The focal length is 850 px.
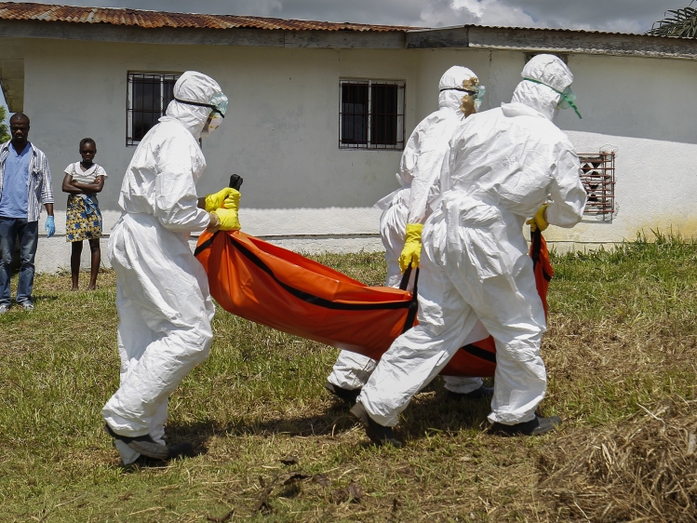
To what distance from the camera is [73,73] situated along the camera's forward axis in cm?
1111

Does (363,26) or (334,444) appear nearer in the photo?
(334,444)

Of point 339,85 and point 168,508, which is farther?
point 339,85

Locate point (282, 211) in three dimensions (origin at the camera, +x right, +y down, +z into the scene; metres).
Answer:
(-0.90, -0.68, 11.64)

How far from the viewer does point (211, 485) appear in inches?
161

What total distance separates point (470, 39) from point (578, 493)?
7389mm

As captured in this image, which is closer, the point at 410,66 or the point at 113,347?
the point at 113,347

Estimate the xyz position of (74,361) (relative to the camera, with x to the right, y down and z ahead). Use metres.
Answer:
(-2.02, 0.74, 6.36)

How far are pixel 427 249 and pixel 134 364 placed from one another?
1.59 m

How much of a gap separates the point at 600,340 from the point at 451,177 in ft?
7.26

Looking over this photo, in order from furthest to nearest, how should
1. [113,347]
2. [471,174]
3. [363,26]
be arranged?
[363,26] > [113,347] > [471,174]

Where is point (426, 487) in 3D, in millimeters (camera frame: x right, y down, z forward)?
(353, 1020, 3856)

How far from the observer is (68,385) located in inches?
227

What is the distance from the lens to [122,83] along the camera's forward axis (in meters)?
11.2

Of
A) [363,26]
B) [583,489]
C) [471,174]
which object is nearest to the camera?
[583,489]

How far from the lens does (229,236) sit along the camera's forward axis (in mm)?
4502

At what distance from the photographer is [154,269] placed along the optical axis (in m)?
4.17

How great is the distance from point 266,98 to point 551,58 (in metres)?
7.44

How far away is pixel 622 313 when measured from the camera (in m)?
6.53

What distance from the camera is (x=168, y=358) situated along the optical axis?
13.6ft

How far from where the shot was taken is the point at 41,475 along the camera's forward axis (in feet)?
14.4

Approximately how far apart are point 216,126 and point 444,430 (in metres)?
2.06

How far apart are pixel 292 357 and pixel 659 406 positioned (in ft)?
9.59
